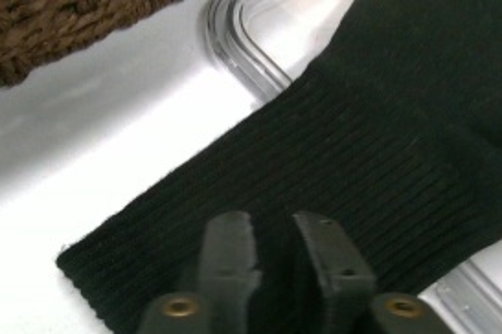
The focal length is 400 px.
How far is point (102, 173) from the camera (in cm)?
11.9
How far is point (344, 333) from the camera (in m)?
0.072
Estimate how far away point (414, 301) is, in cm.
6.8
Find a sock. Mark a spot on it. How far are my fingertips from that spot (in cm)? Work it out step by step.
Where the fingertips would meet: pixel (266, 246), depth ≈ 11.4 cm
Sock: pixel (409, 142), depth ≈ 12.0 cm
Ahead = object depth - fingertip depth = 12.0 - 11.4 = 0.6 cm
Right of the fingertips ≈ 4.4 cm
Down from the fingertips ≈ -3.1 cm
Straight-line distance = sqrt(ahead^2 + right^2 + down^2) = sqrt(0.6^2 + 4.4^2 + (-3.1)^2) = 5.4 cm
